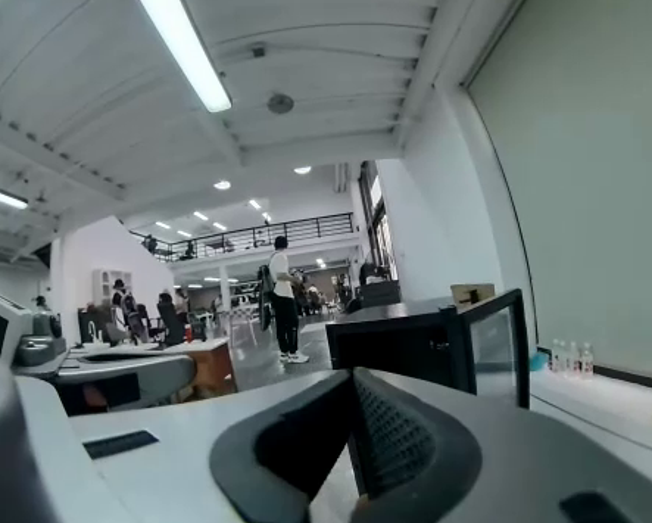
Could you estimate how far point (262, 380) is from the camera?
260.7cm

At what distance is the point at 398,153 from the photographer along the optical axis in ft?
8.55

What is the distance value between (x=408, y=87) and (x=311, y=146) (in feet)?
4.40

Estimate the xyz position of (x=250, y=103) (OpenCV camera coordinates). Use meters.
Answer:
(-0.780, -1.553, 1.919)

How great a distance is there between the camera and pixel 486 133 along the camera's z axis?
4.470 ft

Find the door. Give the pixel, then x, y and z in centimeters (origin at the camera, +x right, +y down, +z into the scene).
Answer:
(499, 348), at (57.8, 30.0, 59.5)

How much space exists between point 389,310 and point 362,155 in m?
2.41

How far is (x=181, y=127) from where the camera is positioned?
202.1 centimetres

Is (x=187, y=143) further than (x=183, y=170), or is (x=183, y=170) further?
(x=183, y=170)

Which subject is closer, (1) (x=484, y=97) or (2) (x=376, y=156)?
(1) (x=484, y=97)

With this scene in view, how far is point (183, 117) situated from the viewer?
1824 mm

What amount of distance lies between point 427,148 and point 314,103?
4.152 ft

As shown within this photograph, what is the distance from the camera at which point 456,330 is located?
1.594 ft

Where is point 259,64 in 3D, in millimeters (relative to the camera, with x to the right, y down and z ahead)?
(-598, -1636, 1485)

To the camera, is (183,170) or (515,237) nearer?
(515,237)

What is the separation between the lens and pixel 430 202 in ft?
6.95

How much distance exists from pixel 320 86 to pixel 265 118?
700mm

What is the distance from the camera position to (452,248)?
1825mm
